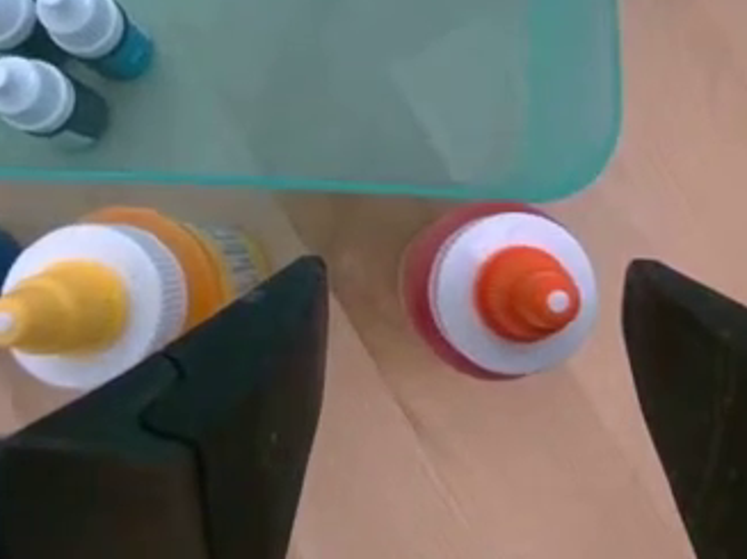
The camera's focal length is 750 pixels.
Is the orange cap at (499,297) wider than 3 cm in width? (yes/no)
No
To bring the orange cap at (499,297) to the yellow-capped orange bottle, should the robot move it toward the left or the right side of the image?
left
